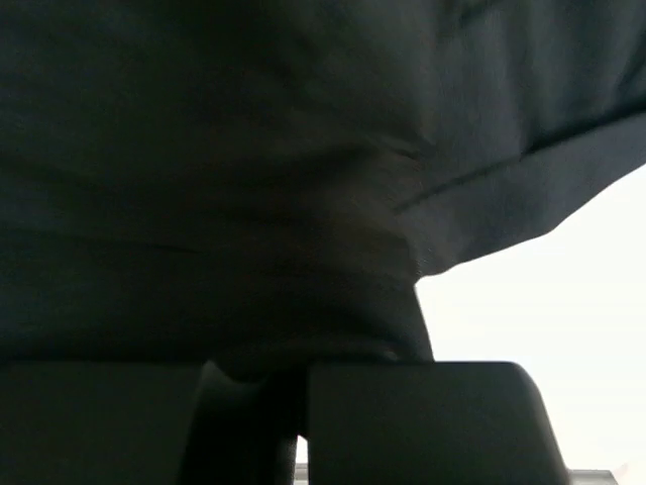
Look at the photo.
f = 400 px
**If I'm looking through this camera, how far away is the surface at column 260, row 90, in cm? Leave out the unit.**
11.3

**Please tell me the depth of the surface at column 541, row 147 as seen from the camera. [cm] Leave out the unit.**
15.2

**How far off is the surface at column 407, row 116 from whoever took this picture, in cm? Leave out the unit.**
12.9

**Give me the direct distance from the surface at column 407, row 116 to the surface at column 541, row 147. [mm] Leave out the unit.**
62

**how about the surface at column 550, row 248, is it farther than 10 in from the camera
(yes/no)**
no

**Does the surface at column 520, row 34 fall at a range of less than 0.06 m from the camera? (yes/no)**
no

